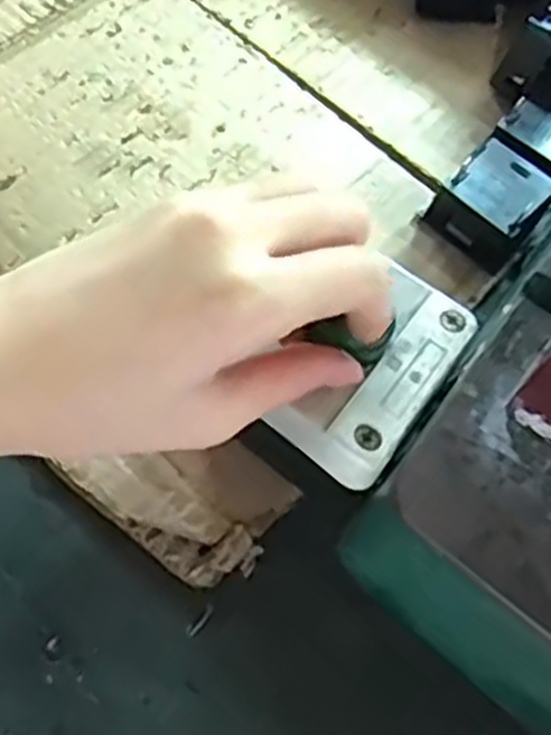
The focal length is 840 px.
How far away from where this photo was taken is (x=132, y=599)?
0.956ft

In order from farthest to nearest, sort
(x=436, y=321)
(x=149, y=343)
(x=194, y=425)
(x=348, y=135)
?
(x=348, y=135) > (x=436, y=321) > (x=194, y=425) > (x=149, y=343)

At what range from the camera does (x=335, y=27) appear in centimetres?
40.0

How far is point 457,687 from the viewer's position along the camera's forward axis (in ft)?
0.987

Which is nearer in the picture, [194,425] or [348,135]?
[194,425]

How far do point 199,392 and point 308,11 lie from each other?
259 mm

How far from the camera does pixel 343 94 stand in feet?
1.264

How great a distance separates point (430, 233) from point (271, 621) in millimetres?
167

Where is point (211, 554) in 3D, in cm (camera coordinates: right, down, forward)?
(-2.3, 5.8, 29.6)

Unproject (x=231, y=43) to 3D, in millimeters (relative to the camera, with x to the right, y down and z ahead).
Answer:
(-20, -157, 386)

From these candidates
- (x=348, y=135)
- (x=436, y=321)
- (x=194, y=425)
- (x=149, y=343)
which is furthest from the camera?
(x=348, y=135)

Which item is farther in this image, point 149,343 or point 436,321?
point 436,321

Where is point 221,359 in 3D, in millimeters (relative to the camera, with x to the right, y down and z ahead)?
(-14, -3, 210)

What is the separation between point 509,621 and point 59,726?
135mm

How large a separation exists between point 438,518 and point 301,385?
50 millimetres

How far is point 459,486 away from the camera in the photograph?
10.12 inches

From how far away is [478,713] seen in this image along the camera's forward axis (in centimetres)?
29.9

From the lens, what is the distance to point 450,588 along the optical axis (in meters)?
0.260

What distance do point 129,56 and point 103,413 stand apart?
22.1 centimetres

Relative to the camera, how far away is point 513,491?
0.258m

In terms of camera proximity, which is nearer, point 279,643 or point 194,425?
point 194,425

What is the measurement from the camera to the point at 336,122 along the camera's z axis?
380mm

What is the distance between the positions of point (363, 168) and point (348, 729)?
21.1 cm
